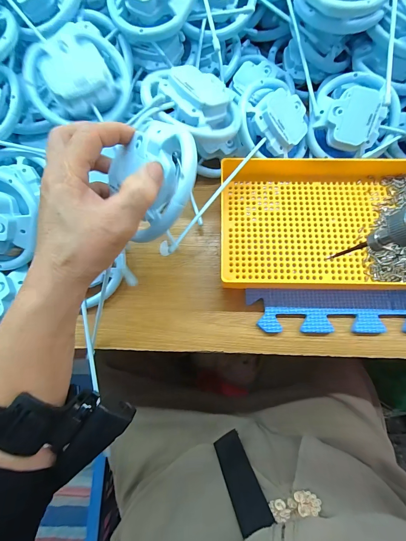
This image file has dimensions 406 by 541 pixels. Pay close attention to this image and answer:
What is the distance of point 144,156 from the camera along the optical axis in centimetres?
20.9

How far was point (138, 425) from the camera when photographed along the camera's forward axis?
0.42 metres

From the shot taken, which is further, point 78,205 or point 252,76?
point 252,76

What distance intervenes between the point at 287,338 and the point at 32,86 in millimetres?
380

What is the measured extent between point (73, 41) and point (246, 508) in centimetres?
49.1

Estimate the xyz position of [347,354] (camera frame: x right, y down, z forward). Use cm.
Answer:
(15.6, 9.0, 30.1)

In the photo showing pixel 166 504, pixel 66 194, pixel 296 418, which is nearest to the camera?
pixel 66 194

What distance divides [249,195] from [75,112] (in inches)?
8.25

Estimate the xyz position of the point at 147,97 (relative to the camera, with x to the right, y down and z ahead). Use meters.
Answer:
(-0.054, -0.170, 0.272)

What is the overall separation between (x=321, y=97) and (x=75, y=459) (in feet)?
1.45

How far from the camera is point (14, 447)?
0.588 ft

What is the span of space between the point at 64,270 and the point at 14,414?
0.10 metres

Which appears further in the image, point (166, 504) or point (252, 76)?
point (252, 76)

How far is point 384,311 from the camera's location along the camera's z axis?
0.30m

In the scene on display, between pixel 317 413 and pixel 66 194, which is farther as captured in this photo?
pixel 317 413

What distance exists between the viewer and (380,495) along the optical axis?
0.958ft

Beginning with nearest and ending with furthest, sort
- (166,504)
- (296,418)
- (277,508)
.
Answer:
(277,508) → (166,504) → (296,418)

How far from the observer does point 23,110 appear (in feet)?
1.05

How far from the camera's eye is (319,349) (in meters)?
0.30

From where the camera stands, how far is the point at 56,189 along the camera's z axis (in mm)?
186

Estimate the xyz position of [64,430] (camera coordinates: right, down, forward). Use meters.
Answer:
(-0.106, 0.123, 0.213)

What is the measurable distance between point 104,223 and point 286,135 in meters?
0.24

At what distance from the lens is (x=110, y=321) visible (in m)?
0.31
